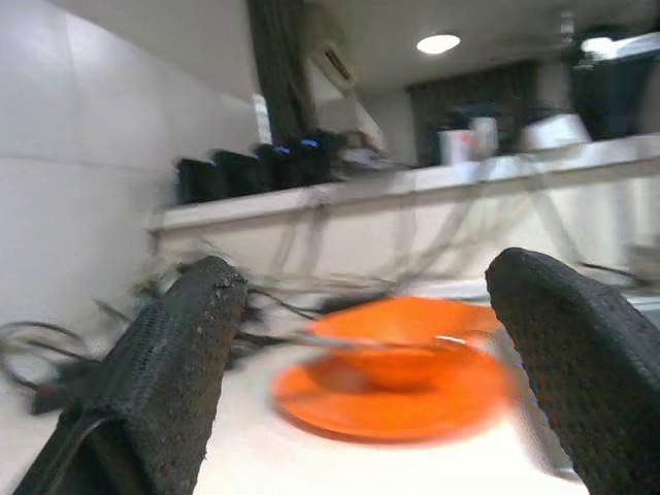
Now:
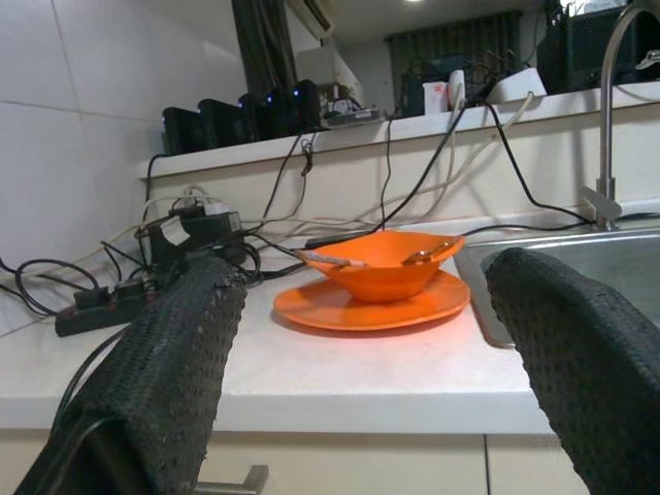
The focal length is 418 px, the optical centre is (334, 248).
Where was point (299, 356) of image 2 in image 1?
[296, 470]
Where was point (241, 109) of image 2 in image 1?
[256, 160]
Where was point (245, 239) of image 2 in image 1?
[251, 297]
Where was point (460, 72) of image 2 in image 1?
[490, 119]
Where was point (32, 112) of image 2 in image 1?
[34, 166]
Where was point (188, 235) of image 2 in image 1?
hidden
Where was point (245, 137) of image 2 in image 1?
[259, 189]
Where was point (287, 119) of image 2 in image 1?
[303, 170]
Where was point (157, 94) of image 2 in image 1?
[171, 145]
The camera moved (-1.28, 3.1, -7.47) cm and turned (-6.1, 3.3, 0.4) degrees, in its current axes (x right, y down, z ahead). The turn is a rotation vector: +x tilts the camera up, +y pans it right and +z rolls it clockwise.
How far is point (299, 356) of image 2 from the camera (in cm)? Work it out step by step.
Same point in image 1: (296, 470)
Lens distortion: small
With the camera's turn undone = (296, 470) rotated by (6.1, -3.3, -0.4) degrees = (275, 417)
Shift in y = 417 - 356 = 61 px
Pixels from centre = 417 - 248 = 169 px
Depth = (focal length * move down - pixels from centre * move ahead) / shift = (418 * 3.1 - 169 * (-7.47)) / 61 = (1295.8 - (-1262.43)) / 61 = 2558.23 / 61 = 41.9 cm
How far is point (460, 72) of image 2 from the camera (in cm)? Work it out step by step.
Same point in image 1: (490, 119)
Lens distortion: small
With the camera's turn undone = (490, 119) rotated by (6.1, -3.3, -0.4) degrees = (468, 71)
Shift in x = 468 - 460 = 8 px, too small to triangulate
Depth ~ 75.0 cm
